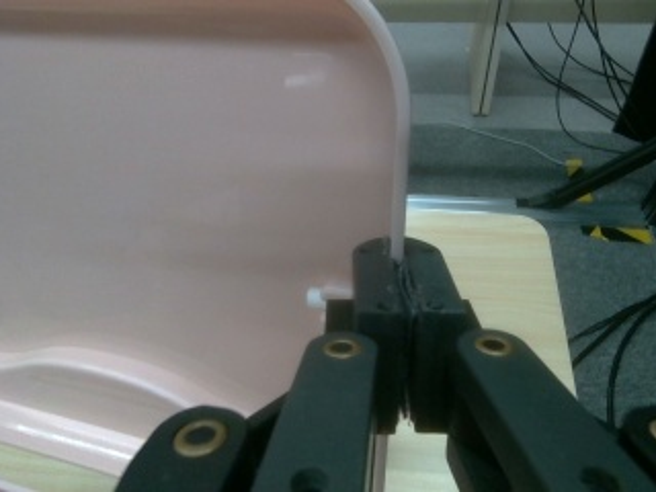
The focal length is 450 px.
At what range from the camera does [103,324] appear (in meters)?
0.192

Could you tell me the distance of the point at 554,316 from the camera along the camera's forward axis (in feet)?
1.085

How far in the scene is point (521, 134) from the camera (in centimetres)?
141.5

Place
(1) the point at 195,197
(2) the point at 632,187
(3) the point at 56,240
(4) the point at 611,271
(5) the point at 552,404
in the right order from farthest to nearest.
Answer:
1. (2) the point at 632,187
2. (4) the point at 611,271
3. (3) the point at 56,240
4. (1) the point at 195,197
5. (5) the point at 552,404

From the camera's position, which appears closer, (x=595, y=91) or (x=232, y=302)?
(x=232, y=302)

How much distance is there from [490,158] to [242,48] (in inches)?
52.94

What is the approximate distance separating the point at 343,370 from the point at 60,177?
0.164 metres

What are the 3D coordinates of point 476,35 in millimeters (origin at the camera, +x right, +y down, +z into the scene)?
(495, -700, 1449)

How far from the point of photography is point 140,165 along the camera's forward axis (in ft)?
0.559

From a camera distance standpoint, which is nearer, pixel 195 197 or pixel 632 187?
pixel 195 197

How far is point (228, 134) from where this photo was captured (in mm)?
155

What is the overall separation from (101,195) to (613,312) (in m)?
1.108

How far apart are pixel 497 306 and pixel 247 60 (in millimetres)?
276

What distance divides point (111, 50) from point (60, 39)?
0.067 feet

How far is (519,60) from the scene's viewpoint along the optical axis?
1.694 metres

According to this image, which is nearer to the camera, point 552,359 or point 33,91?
point 33,91

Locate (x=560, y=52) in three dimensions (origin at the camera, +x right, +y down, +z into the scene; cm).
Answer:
(89.7, -74.7, 165.7)

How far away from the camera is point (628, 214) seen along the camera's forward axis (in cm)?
115.3

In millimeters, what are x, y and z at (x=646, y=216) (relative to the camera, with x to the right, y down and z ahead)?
(848, -79, 1131)

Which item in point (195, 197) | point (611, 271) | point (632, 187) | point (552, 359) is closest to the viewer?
point (195, 197)

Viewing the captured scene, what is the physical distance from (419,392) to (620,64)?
157.4cm

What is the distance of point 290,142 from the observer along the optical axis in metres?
0.145

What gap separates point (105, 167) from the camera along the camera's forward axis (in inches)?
6.85
